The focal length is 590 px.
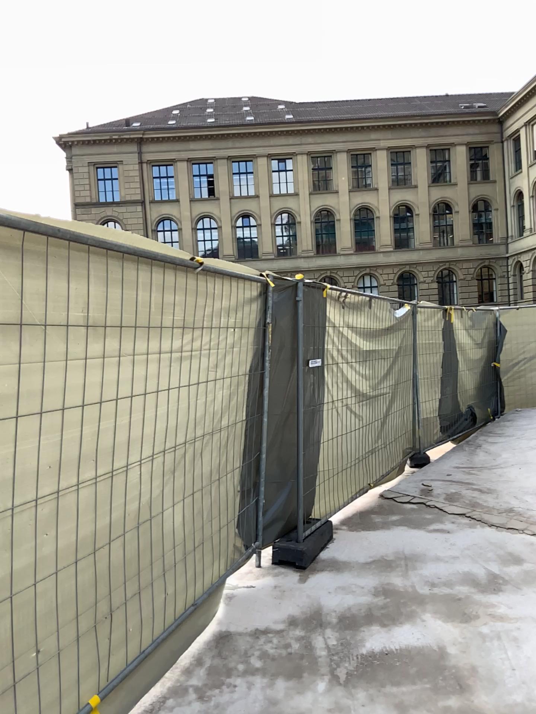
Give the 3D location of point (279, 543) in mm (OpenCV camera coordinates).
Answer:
(71, 1334, 4191)

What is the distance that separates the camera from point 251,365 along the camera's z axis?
3883mm

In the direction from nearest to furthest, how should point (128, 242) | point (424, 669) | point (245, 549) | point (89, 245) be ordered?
point (89, 245), point (128, 242), point (424, 669), point (245, 549)

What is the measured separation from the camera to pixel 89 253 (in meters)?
2.19

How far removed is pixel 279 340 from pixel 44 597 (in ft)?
7.76

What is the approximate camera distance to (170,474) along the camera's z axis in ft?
9.49

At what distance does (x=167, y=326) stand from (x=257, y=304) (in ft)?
3.75

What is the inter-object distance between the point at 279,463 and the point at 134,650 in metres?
1.81

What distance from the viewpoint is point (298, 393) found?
14.0 ft

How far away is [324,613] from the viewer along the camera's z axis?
3330 millimetres

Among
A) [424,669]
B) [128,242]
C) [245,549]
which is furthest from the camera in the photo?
[245,549]

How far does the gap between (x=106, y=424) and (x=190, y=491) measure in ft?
2.95

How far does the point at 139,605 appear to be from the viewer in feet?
8.69

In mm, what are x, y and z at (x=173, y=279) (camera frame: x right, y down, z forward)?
(-449, -356, 2779)

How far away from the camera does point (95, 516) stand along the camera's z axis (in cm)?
233

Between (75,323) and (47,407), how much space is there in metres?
0.32

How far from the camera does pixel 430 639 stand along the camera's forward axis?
3020 mm

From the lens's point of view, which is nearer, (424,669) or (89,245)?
(89,245)

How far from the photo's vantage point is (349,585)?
3.70m

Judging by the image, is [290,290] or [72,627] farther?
[290,290]

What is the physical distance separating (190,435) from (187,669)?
1102 mm

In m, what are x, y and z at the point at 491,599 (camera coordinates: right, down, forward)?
(1.29, 1.43, 3.46)
